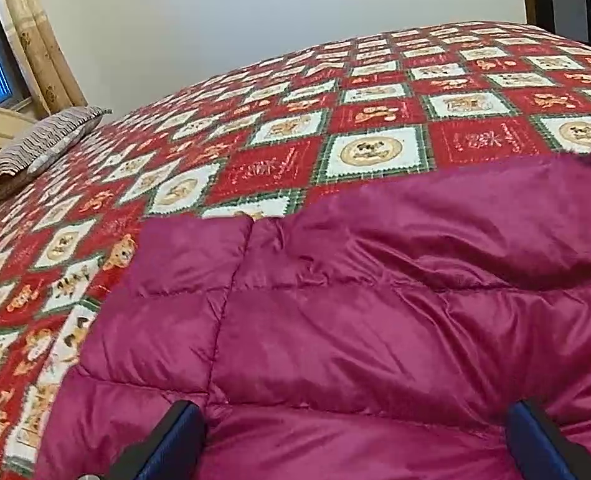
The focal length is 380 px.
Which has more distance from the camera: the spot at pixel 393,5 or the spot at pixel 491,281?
spot at pixel 393,5
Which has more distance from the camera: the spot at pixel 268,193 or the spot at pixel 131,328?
spot at pixel 268,193
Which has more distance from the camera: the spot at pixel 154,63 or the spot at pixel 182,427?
spot at pixel 154,63
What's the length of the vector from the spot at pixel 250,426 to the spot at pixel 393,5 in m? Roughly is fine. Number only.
1.88
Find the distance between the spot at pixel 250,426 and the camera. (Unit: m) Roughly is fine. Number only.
0.11
